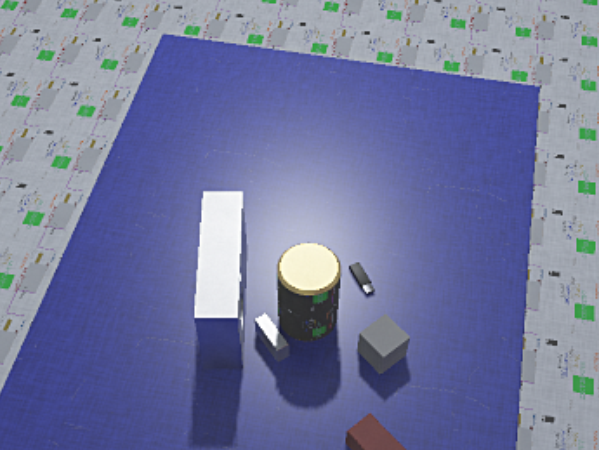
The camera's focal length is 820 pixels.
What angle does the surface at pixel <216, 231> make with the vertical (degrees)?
90
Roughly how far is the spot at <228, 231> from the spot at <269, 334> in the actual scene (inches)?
5.2
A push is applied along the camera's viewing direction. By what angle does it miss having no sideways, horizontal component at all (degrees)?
38
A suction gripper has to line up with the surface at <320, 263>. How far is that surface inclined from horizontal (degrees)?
0
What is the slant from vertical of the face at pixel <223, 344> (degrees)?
0
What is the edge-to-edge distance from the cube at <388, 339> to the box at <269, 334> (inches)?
3.3
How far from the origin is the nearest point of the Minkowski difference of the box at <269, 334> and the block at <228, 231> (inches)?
0.5
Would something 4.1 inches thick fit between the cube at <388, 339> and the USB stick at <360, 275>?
No.
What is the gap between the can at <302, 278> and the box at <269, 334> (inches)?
0.5
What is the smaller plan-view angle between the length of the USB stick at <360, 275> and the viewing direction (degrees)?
25
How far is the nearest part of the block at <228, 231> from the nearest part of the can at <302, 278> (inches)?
1.6
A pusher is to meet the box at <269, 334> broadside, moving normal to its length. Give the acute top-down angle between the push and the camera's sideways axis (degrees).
33
